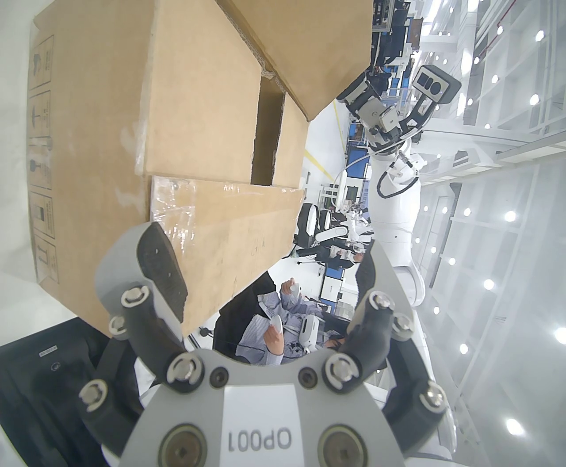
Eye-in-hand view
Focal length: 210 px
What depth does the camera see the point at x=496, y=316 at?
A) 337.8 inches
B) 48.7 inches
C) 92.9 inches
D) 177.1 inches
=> D
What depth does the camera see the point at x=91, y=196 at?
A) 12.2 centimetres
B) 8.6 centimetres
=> A
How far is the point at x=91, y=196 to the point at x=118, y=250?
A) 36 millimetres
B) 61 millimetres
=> B
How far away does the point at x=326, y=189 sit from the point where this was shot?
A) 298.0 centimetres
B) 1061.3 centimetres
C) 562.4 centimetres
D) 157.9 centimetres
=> C
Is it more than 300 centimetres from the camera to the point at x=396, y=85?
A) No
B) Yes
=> B
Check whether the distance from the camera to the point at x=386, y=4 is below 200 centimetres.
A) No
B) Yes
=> A
